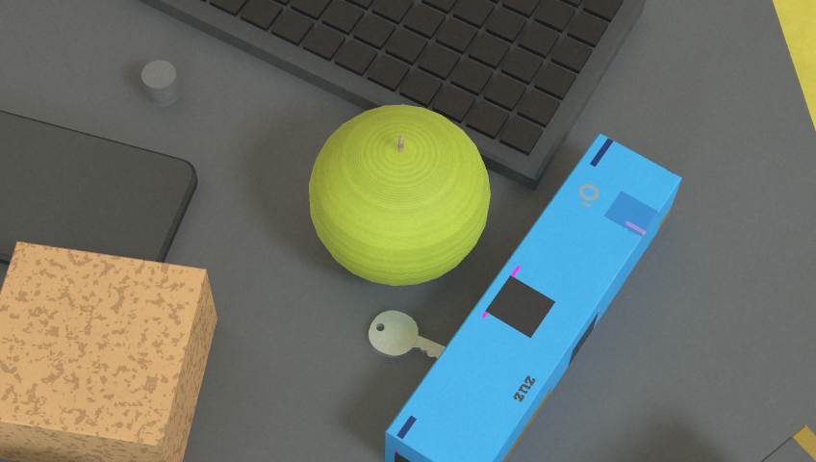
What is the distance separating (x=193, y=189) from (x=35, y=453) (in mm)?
153

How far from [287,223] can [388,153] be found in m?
0.092

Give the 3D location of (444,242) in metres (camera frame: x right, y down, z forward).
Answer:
(0.016, 0.005, 0.617)

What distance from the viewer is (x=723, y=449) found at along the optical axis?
630 mm

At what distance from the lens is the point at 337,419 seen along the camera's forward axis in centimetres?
63.4

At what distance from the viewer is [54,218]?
672 mm

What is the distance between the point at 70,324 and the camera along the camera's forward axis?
0.597 metres

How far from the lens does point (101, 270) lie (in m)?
0.610

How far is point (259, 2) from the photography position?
0.728 meters

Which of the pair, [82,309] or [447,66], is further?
[447,66]

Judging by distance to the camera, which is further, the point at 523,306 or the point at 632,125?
the point at 632,125

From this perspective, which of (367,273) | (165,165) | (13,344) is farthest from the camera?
(165,165)

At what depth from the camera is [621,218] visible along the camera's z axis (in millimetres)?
645

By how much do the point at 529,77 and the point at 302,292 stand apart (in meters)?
0.161

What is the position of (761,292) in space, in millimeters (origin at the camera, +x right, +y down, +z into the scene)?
(170, 29, 670)

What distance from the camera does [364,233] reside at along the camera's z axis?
613 millimetres

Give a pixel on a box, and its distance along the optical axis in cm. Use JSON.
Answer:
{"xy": [536, 312], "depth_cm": 62.0}

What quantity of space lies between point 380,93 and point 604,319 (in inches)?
6.31
